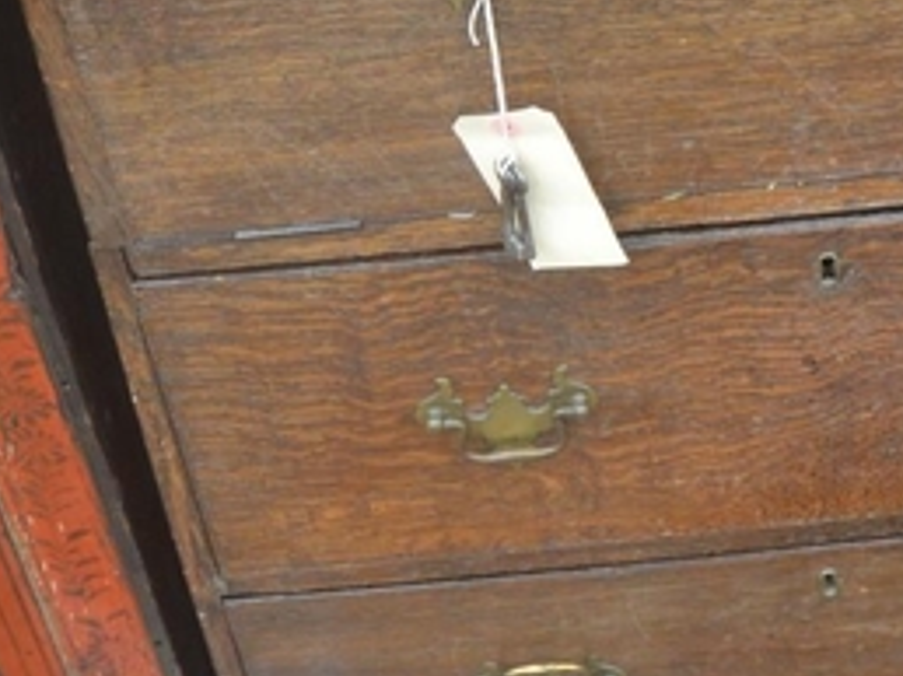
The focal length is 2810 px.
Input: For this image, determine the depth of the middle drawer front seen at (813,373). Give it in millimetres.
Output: Close to 1425 mm.
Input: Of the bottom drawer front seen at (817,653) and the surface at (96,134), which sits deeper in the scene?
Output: The more distant is the bottom drawer front seen at (817,653).
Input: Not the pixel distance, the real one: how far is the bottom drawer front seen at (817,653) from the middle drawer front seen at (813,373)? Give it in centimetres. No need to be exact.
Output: Just about 20 cm.
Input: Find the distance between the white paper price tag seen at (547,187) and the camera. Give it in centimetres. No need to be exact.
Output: Roughly 132 cm.
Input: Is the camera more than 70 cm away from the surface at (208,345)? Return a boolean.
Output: true
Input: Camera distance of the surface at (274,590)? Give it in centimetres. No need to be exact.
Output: About 148 cm from the camera.
